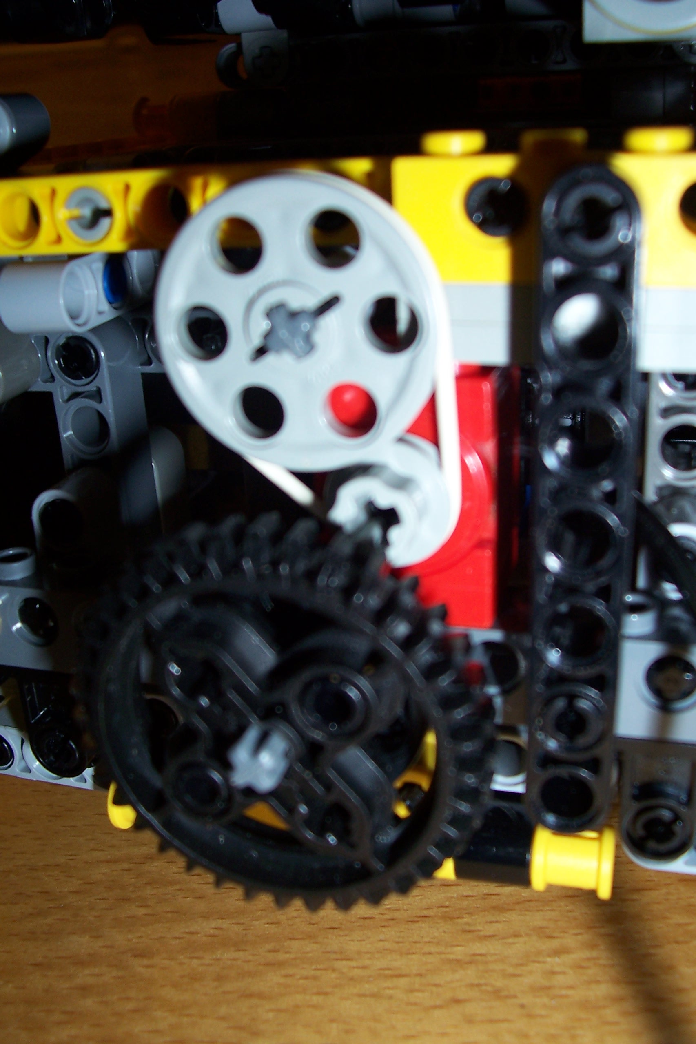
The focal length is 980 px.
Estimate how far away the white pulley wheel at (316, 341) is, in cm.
8.2
